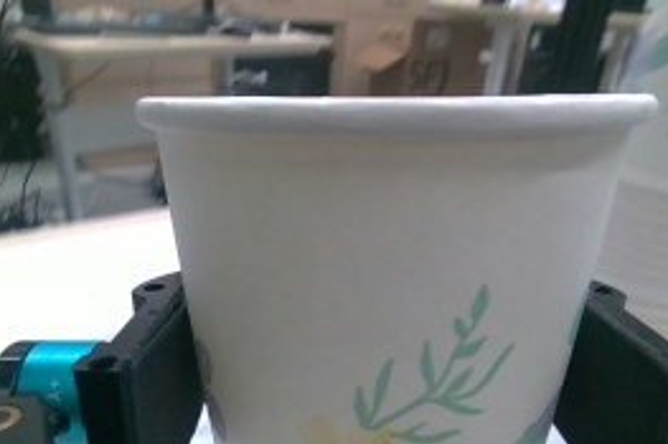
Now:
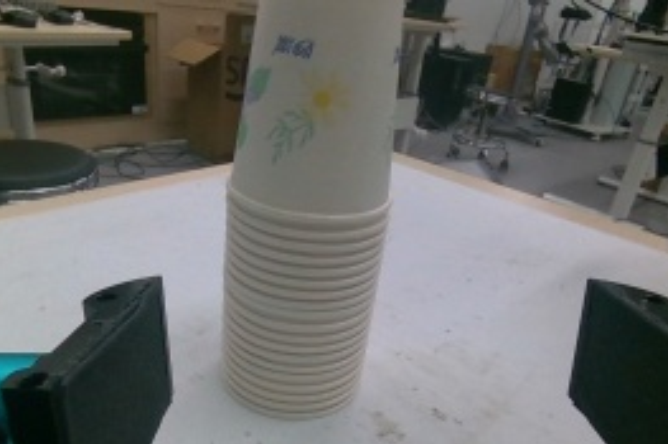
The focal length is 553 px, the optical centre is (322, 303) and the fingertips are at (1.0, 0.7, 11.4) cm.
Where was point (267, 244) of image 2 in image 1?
[655, 224]
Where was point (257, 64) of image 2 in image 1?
out of view
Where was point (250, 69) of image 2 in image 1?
[654, 34]
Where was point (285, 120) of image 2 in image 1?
out of view
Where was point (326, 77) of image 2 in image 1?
out of view
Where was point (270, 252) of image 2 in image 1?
[656, 232]
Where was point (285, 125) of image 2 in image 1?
out of view
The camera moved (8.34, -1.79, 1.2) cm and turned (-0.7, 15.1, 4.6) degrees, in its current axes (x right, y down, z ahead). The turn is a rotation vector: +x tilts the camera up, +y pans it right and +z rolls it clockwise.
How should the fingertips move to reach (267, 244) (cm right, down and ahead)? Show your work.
Match in image 1: (655, 224)
Lens distortion: small
Corrected for the turn = (655, 224) rotated by (0.7, -15.1, -4.6) degrees = (474, 208)
Parallax in x = 474 - 267 = 207 px
Pixels from centre = 474 - 322 = 152 px
Depth = (focal length * move right - pixels from centre * move ahead) / parallax = (553 * 8.34 - 152 * 1.2) / 207 = (4612.02 - 182.4) / 207 = 4429.62 / 207 = 21.4 cm
Right of the camera = (x - centre x) * depth / focal length = (267 - 322) * 21.4 / 553 = -2.1 cm
Down from the camera = (y - centre y) * depth / focal length = (244 - 303) * 21.4 / 553 = -2.3 cm
From the fingertips = (right, down, depth) - fingertips = (-2.1, -2.3, 21.4) - (1.0, 0.7, 11.4) = (-3.1, -3.0, 10.0) cm
Between the fingers? no
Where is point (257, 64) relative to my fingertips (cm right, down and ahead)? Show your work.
Match in image 1: out of view, so can't triangulate
Estimated depth ≈ 20.4 cm
Right of the camera = (x - centre x) * depth / focal length = (257 - 322) * 20.4 / 553 = -2.4 cm
Down from the camera = (y - centre y) * depth / focal length = (64 - 303) * 20.4 / 553 = -8.8 cm
From the fingertips = (right, down, depth) - fingertips = (-2.4, -8.8, 20.4) - (1.0, 0.7, 11.4) = (-3.4, -9.5, 9.0) cm
Between the fingers? no
